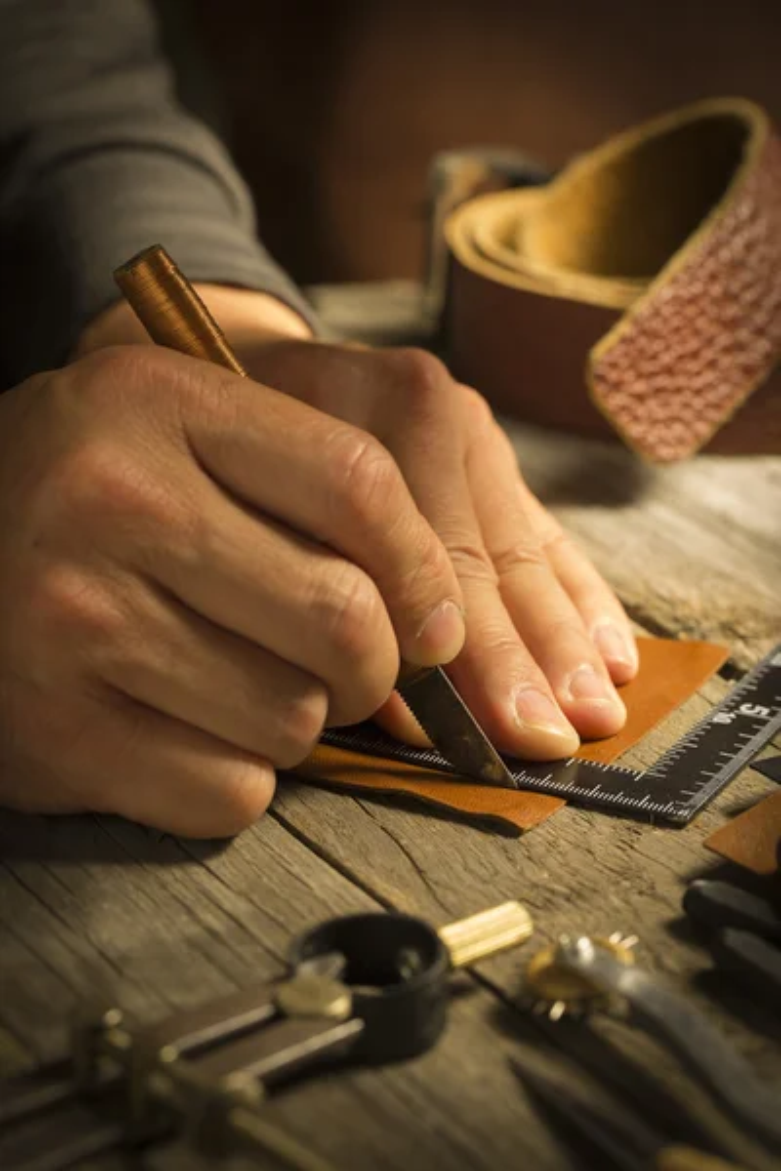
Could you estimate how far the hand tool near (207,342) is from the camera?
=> Looks like 0.502 metres.
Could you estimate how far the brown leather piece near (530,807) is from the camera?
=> Looks like 0.499 metres.
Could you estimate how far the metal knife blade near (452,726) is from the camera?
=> Looks like 0.514 metres.
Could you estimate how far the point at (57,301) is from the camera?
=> Looks like 0.678 metres.
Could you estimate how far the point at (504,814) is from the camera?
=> Looks like 0.494 metres.
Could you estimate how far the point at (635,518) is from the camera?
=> Looks like 0.670 metres.
